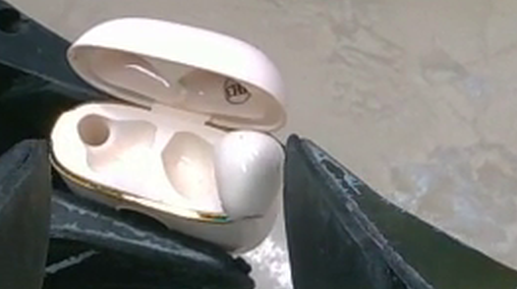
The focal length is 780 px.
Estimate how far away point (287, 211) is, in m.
0.137
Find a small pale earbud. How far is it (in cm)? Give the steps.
Location: (248, 158)
Endpoints: (249, 132), (249, 217)
Size in the image = 217 - 132 = 85 px
Physical size: about 1.8 cm
Depth = focal length * physical size / size in the image = 780 * 1.8 / 85 = 16.5 cm
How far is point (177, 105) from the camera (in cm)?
18.0
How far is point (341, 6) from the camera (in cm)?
59.2
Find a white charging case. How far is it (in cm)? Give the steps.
Location: (144, 152)
Endpoints: (154, 217), (197, 27)
Size in the image = sqrt((197 - 154)^2 + (217 - 27)^2) = 195 px
Physical size: about 4.2 cm
Depth = focal length * physical size / size in the image = 780 * 4.2 / 195 = 16.8 cm
